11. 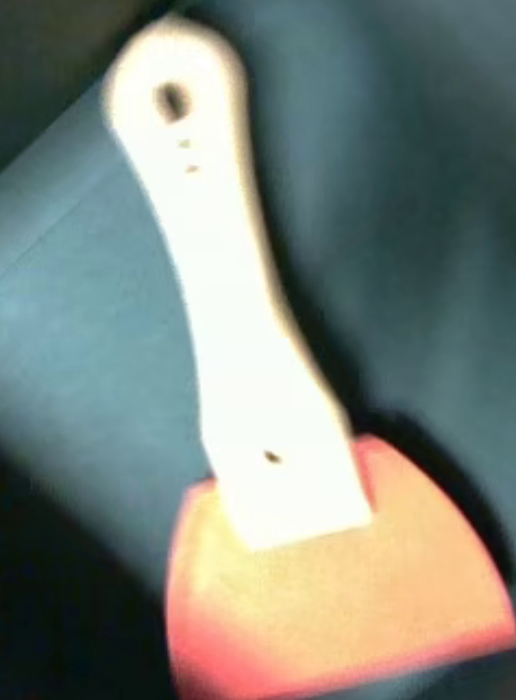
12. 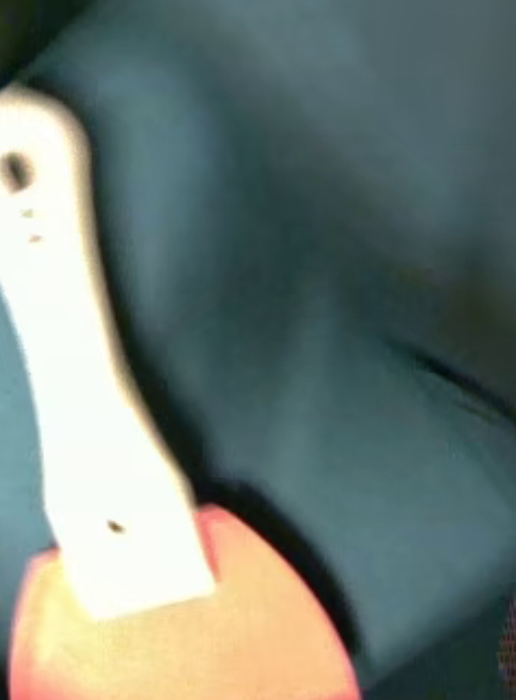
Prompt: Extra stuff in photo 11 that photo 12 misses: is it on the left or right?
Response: left

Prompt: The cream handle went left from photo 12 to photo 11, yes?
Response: no

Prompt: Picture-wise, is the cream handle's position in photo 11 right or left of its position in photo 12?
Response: right

